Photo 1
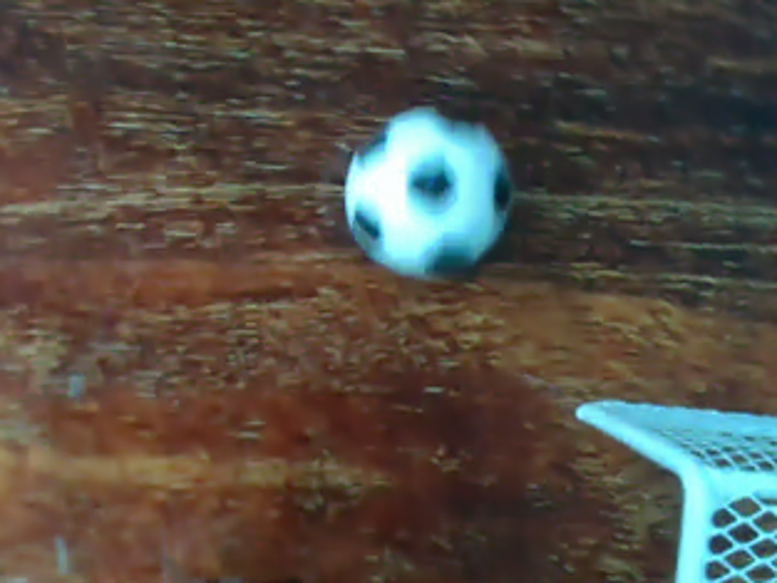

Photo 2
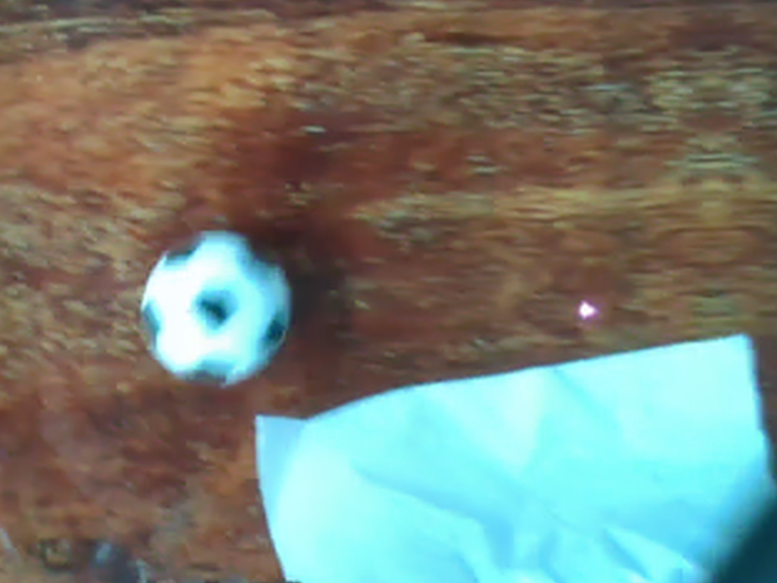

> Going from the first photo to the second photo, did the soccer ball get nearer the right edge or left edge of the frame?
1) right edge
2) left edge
2)
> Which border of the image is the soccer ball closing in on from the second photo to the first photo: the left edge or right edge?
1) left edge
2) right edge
2)
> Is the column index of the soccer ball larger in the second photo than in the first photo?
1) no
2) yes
1)
